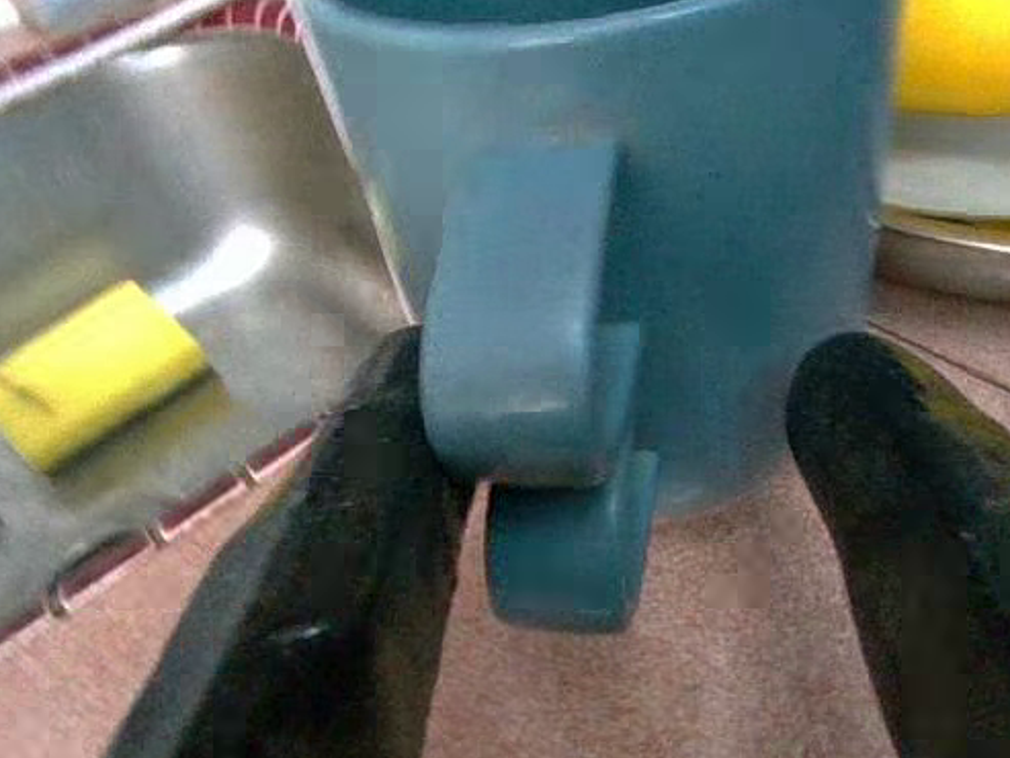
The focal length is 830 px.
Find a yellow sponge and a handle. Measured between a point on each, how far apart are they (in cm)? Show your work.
Yellow sponge: pixel (115, 355), depth ≈ 42.9 cm
Handle: pixel (529, 380), depth ≈ 7.0 cm
Offset in the image plane ≈ 23.8 cm
Depth offset = 42.9 − 7.0 = 35.9 cm
Total distance = √(offset in the image plane² + depth offset²) = √(23.8² + 35.9²) = 43.1 cm
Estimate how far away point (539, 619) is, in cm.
8.9
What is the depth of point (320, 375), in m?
0.435
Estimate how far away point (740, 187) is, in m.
0.090
